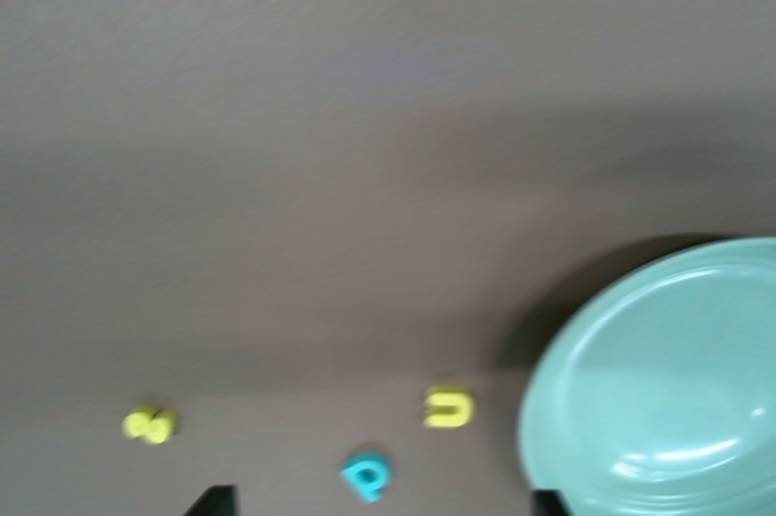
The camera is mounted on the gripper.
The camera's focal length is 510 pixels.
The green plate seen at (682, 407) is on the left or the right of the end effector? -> right
